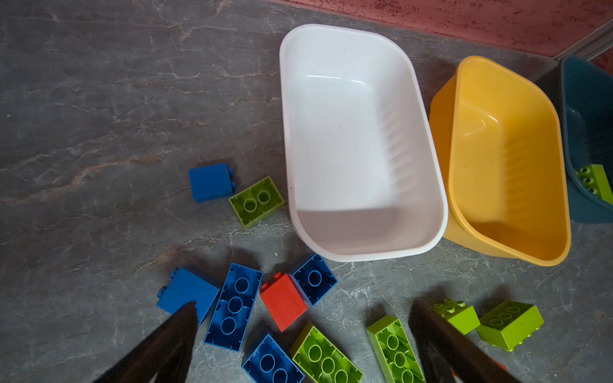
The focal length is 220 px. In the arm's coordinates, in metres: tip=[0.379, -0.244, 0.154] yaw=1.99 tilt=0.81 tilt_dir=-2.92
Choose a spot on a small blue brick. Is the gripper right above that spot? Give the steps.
Small blue brick: at (188, 288)
Spot straight below the gripper: (275, 288)
Error right in the image ≈ -0.075 m
Error up in the image ≈ 0.003 m
Image right, in the arm's axes = (cos(yaw), sin(yaw)) = (cos(1.99), sin(1.99)) = (-0.407, 0.913)
Image up, in the arm's axes = (-sin(yaw), cos(yaw)) = (-0.913, -0.407)
Move = error right * image right + error up * image up = -0.075 * (-0.407, 0.913) + 0.003 * (-0.913, -0.407) = (0.028, -0.070) m
Target = tip + move = (0.379, -0.244) + (0.028, -0.070) = (0.407, -0.314) m
Distance to move = sqrt(0.028^2 + (-0.070)^2) = 0.075 m
Lined up (within 0.02 m)? 0.075 >= 0.02, so no
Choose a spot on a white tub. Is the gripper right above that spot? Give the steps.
White tub: at (367, 192)
Spot straight below the gripper: (275, 288)
Error right in the image ≈ 0.113 m
Error up in the image ≈ 0.103 m
Image right, in the arm's axes = (cos(yaw), sin(yaw)) = (cos(1.99), sin(1.99)) = (-0.407, 0.913)
Image up, in the arm's axes = (-sin(yaw), cos(yaw)) = (-0.913, -0.407)
Move = error right * image right + error up * image up = 0.113 * (-0.407, 0.913) + 0.103 * (-0.913, -0.407) = (-0.140, 0.061) m
Target = tip + move = (0.379, -0.244) + (-0.140, 0.061) = (0.239, -0.183) m
Distance to move = sqrt((-0.140)^2 + 0.061^2) = 0.153 m
Lined up (within 0.02 m)? 0.153 >= 0.02, so no
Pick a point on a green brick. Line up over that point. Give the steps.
Green brick: at (397, 359)
Spot straight below the gripper: (275, 288)
Error right in the image ≈ 0.126 m
Error up in the image ≈ -0.066 m
Image right, in the arm's axes = (cos(yaw), sin(yaw)) = (cos(1.99), sin(1.99)) = (-0.407, 0.913)
Image up, in the arm's axes = (-sin(yaw), cos(yaw)) = (-0.913, -0.407)
Move = error right * image right + error up * image up = 0.126 * (-0.407, 0.913) + (-0.066) * (-0.913, -0.407) = (0.009, 0.142) m
Target = tip + move = (0.379, -0.244) + (0.009, 0.142) = (0.388, -0.102) m
Distance to move = sqrt(0.009^2 + 0.142^2) = 0.142 m
Already lined up (within 0.02 m)? 0.142 >= 0.02, so no
